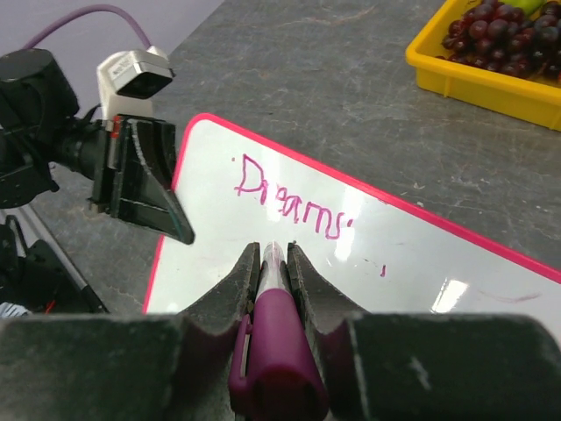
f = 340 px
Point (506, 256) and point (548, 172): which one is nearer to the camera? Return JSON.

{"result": "point (506, 256)"}

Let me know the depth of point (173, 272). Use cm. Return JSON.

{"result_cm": 34.2}

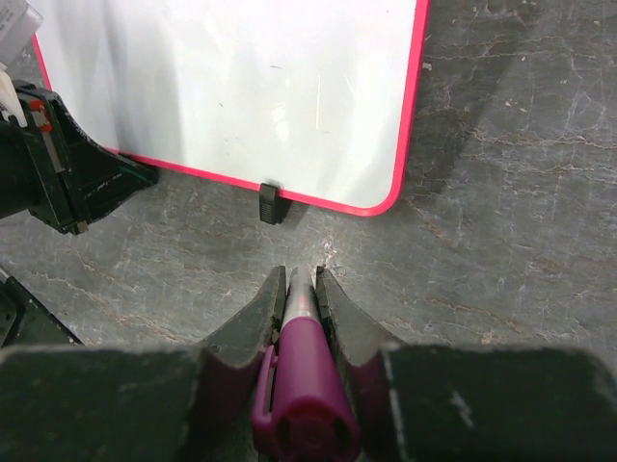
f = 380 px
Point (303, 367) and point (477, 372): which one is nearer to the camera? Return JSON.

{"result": "point (477, 372)"}

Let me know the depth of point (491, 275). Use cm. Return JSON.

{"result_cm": 24.2}

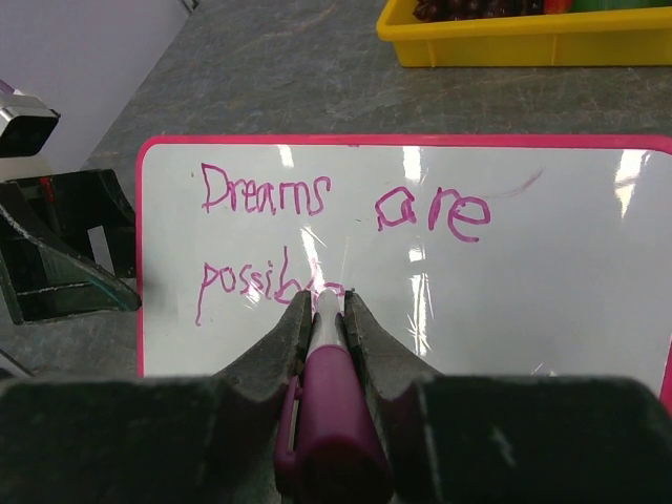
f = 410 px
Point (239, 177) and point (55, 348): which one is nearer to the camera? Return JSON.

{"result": "point (239, 177)"}

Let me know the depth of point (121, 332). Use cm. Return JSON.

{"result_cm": 47.7}

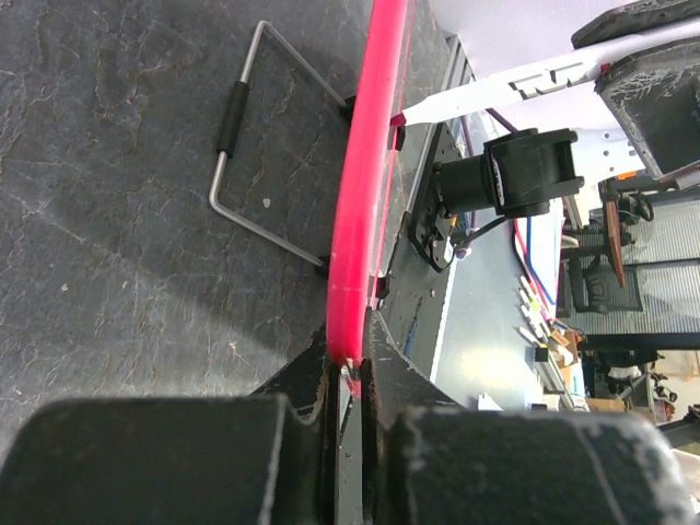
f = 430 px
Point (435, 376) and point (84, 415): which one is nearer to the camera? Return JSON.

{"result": "point (84, 415)"}

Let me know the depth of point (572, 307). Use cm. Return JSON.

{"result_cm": 390.6}

